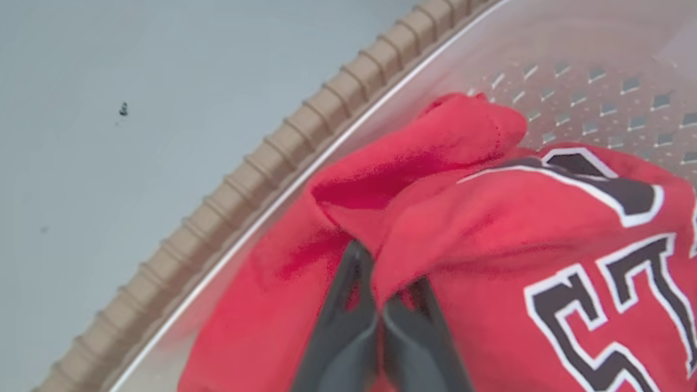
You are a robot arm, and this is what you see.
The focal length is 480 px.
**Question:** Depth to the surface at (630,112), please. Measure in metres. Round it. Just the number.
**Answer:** 0.17

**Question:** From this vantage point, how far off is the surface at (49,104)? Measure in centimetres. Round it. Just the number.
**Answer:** 31

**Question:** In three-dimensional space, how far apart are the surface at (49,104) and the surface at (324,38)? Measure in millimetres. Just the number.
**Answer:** 173

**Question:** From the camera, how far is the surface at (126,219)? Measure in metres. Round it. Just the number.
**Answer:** 0.28

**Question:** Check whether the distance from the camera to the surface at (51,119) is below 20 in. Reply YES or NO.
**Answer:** YES

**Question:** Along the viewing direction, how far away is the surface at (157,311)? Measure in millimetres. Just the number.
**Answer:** 119

